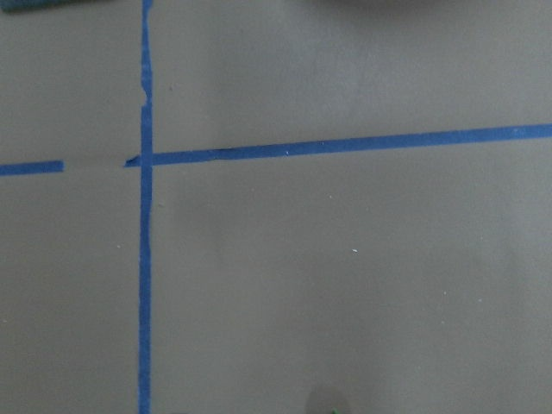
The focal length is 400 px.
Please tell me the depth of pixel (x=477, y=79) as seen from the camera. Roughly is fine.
It's roughly 293 mm from the lens.
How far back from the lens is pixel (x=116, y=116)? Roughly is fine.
I'd say 326 mm.
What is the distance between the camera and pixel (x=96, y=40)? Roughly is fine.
Depth: 336 mm.
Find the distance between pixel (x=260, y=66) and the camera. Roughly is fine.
Roughly 315 mm from the viewpoint.
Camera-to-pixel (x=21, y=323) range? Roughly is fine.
It's roughly 319 mm from the lens.
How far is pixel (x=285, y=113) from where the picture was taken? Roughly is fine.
Maybe 308 mm.
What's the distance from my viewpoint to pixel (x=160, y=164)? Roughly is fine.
The depth is 317 mm.
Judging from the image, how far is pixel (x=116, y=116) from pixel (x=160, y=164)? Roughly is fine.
Roughly 57 mm.
